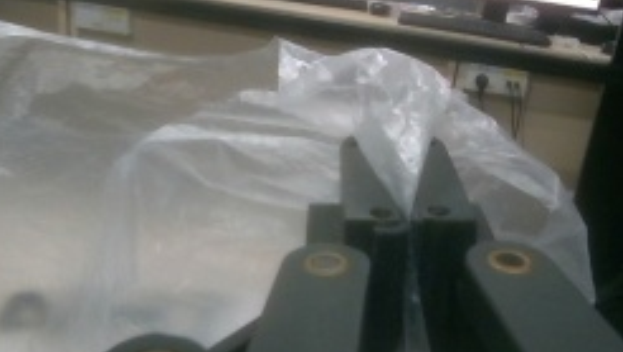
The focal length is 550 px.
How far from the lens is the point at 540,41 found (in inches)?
59.09

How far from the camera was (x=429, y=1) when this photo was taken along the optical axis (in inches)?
72.57

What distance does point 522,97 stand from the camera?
154.9 centimetres

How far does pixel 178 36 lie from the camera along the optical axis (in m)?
1.659

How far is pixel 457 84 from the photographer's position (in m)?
1.591

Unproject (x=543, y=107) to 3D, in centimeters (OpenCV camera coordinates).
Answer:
(67.2, -19.8, 154.9)

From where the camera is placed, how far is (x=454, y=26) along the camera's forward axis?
5.154 feet

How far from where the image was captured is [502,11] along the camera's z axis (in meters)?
1.774

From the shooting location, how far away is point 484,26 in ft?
5.296

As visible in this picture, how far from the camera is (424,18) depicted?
162.3 cm

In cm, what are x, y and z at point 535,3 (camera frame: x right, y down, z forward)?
(69.5, -53.2, 163.5)
